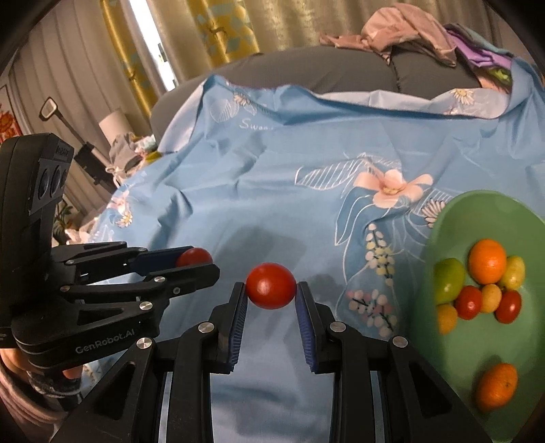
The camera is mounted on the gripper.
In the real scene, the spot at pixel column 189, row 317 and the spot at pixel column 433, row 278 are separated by 216 mm, point to point.
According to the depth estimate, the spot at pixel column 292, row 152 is 349 mm from the camera.
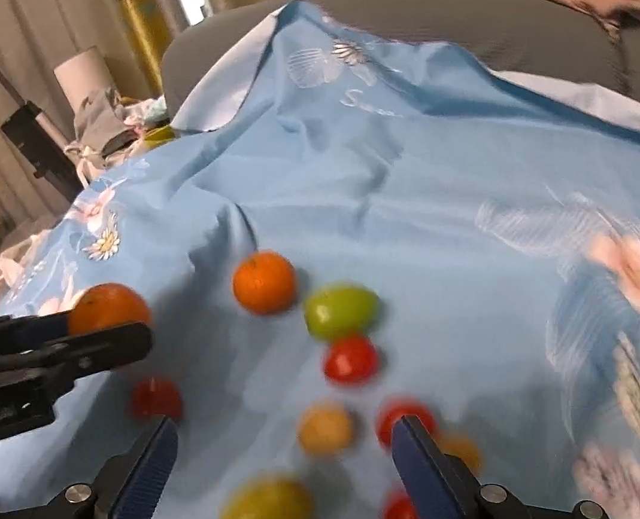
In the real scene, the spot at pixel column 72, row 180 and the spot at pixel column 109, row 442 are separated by 1304 mm, point to point.
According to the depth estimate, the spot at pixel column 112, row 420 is 183 mm from the camera.
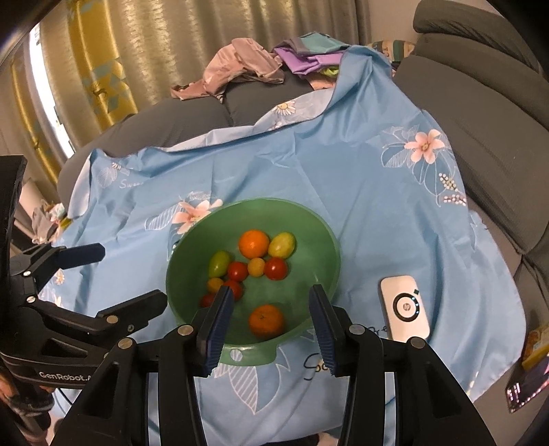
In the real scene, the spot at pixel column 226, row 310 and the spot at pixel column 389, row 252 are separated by 286 mm, point to point.
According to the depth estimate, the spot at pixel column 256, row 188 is 430 mm from the camera.
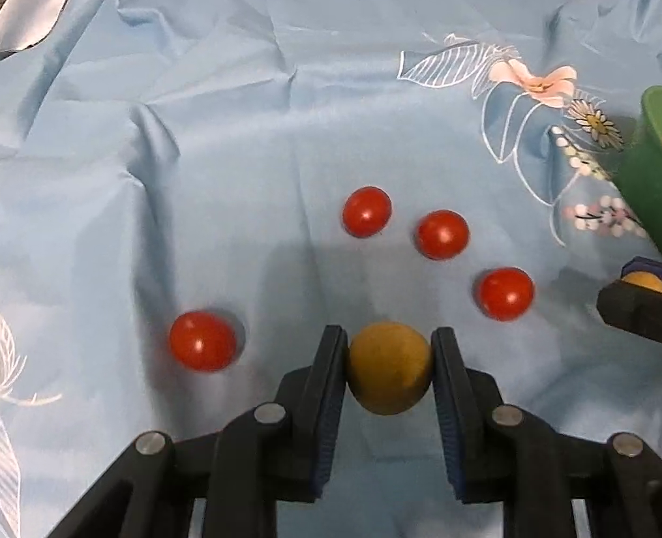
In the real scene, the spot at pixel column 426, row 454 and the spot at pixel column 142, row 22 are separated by 444 mm, point to point.
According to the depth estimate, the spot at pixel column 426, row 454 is 161 mm from the camera.
